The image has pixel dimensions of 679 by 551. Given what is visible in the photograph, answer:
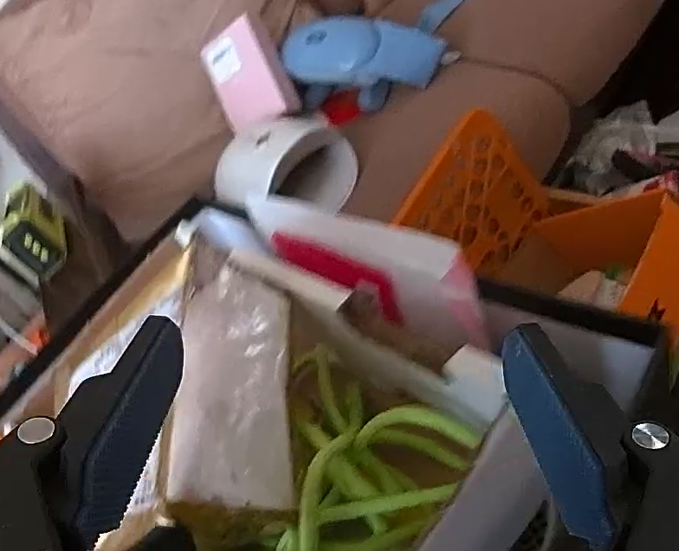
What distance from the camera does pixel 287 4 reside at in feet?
2.967

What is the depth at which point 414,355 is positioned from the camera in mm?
178

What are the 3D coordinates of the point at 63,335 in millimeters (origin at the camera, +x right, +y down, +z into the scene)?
(-194, 49, 343)

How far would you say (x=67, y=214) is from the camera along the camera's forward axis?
0.730 m

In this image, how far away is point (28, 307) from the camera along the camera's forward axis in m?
1.111

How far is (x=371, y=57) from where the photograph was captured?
0.724 m

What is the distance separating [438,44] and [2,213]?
1009mm

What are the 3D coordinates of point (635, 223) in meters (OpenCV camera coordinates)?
(0.301, -0.043, 0.483)

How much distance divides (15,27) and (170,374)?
3.201 ft

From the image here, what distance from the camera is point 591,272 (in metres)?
0.598

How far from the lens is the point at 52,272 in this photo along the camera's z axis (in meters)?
0.619

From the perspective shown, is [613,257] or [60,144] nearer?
[613,257]

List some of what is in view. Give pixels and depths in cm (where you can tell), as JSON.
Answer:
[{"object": "orange basket", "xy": [487, 170], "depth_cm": 60.6}, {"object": "green cord", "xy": [357, 473]}, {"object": "packet", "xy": [227, 387]}]

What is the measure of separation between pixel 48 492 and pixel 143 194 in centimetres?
82.8

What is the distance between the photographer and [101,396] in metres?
0.088

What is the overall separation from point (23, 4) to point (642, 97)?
1.270 meters

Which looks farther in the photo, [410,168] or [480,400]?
[410,168]

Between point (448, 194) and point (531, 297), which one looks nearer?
point (531, 297)
